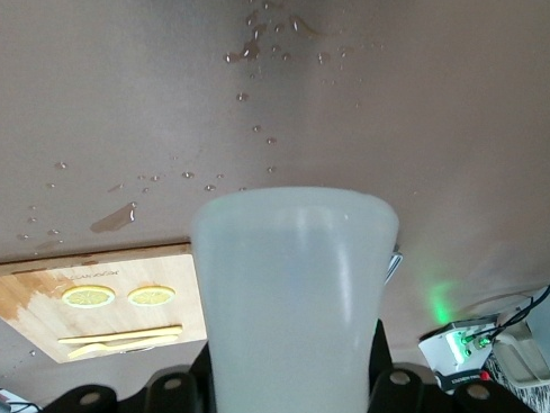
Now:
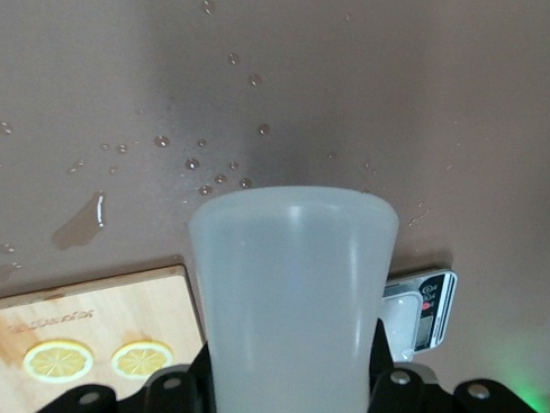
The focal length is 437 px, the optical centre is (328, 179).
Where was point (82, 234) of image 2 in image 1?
[114, 225]
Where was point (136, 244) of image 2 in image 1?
[156, 231]
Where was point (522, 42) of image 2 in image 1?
[499, 121]
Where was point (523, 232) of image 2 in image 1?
[464, 228]
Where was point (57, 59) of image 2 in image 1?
[111, 126]
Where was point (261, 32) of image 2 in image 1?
[284, 113]
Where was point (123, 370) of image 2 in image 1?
[136, 302]
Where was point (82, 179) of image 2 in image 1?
[120, 195]
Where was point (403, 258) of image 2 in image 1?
hidden
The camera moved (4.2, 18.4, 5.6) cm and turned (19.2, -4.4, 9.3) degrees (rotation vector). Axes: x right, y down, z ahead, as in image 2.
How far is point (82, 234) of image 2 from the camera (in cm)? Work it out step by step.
In image 1: (114, 225)
Lens distortion: small
With the camera's turn undone = (114, 225) rotated by (-19.2, 4.4, -9.3) degrees = (157, 415)
Shift in y = 415 − 234 = 181 px
Pixels from centre = 415 − 179 = 236 px
Depth = (focal length × move down − pixels from centre × move ahead) / shift = (437 × 18.4 − 236 × 5.6) / 181 = (8040.8 − 1321.6) / 181 = 6719.2 / 181 = 37.1 cm
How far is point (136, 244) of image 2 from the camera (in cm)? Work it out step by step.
In image 1: (156, 231)
Lens distortion: small
With the camera's turn undone = (156, 231) rotated by (-19.2, 4.4, -9.3) degrees = (201, 416)
Shift in y = 416 − 244 = 172 px
Pixels from centre = 416 − 179 = 237 px
Depth = (focal length × move down − pixels from centre × move ahead) / shift = (437 × 18.4 − 237 × 5.6) / 172 = (8040.8 − 1327.2) / 172 = 6713.6 / 172 = 39.0 cm
